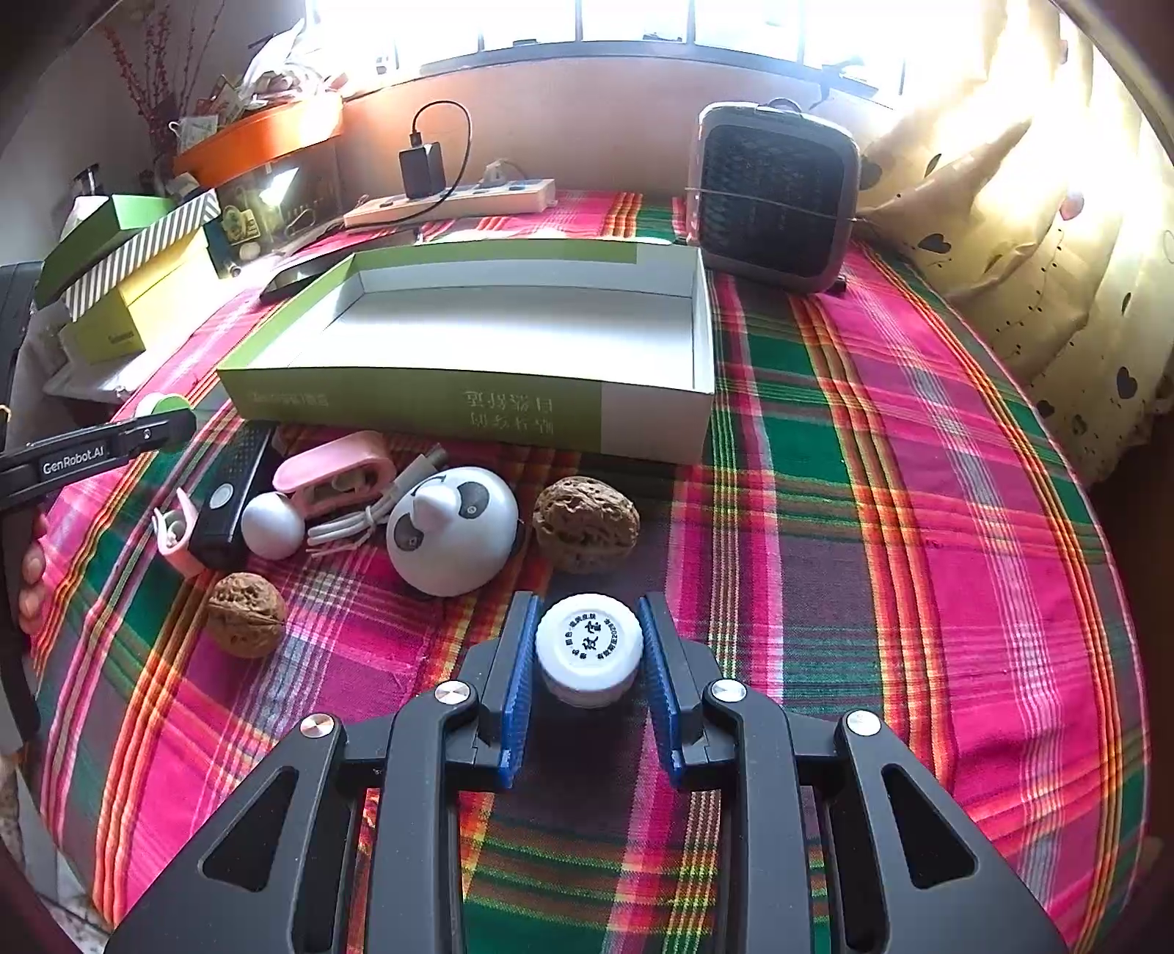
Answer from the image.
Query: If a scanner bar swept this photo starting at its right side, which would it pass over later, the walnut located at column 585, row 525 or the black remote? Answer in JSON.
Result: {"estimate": "the black remote"}
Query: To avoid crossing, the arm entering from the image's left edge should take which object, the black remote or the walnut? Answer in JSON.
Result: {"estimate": "the black remote"}
